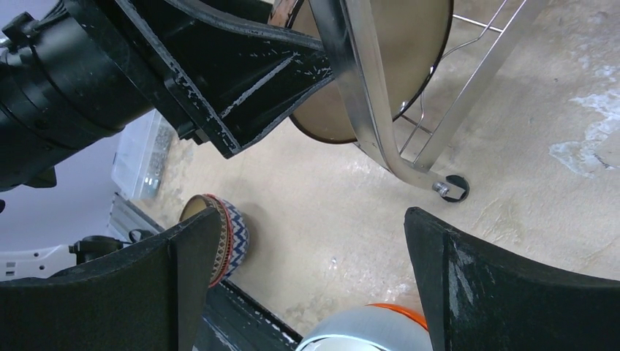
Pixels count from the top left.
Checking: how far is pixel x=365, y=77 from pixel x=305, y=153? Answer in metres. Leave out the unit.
0.276
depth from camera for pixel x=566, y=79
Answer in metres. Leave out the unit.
0.228
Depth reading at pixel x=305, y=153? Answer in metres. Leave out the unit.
0.381
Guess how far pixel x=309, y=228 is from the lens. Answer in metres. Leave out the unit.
0.365
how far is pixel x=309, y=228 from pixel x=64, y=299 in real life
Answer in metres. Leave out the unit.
0.312
